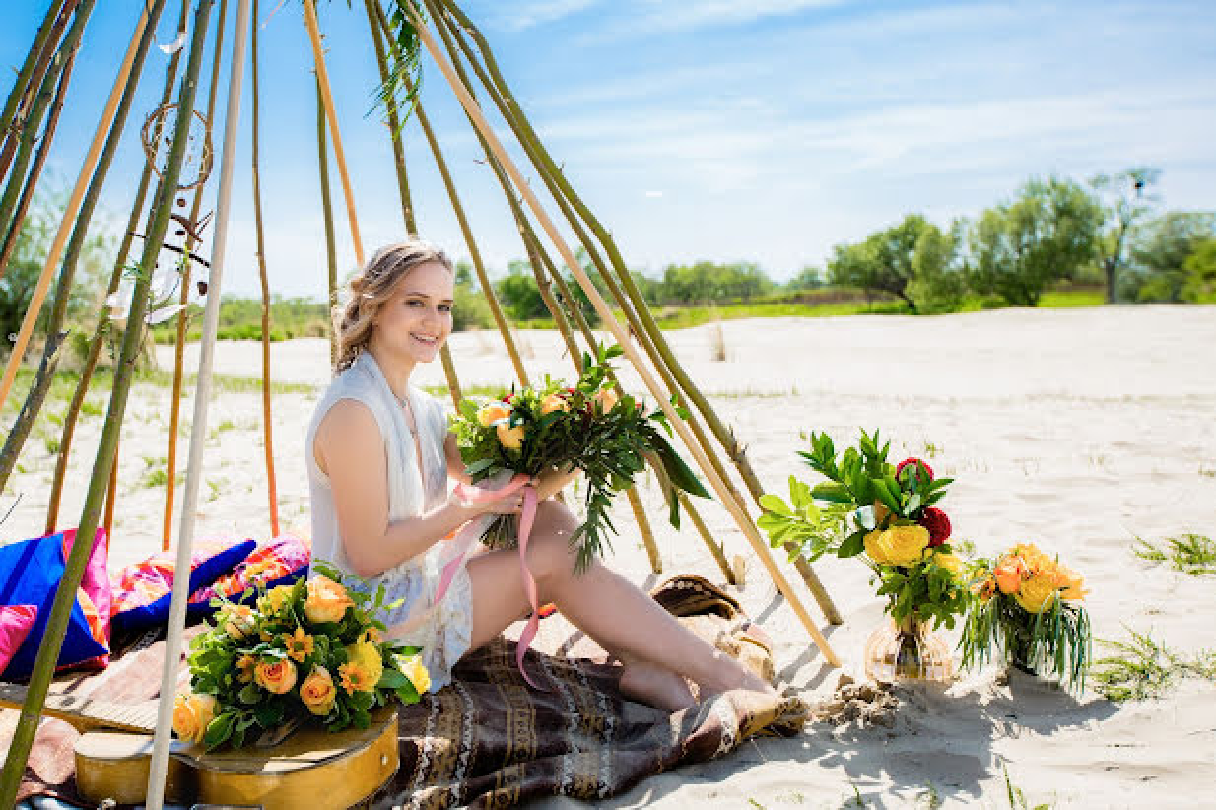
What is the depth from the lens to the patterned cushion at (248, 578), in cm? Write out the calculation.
Opposite edges: (189, 597), (310, 552)
True size across the view ≈ 41.8 cm
Size in the image = √((310 − 189)² + (597 − 552)²) = 129 px
Focal length ≈ 960 px
Distance from the camera = focal length × true size ÷ size in the image = 960 × 41.8 ÷ 129 = 311.1 cm
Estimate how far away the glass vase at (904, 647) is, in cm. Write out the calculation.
Opposite edges: (864, 659), (954, 659)
True size across the view ≈ 24.8 cm
Size in the image = 954 − 864 = 90 px
Distance from the camera = focal length × true size ÷ size in the image = 960 × 24.8 ÷ 90 = 264.5 cm
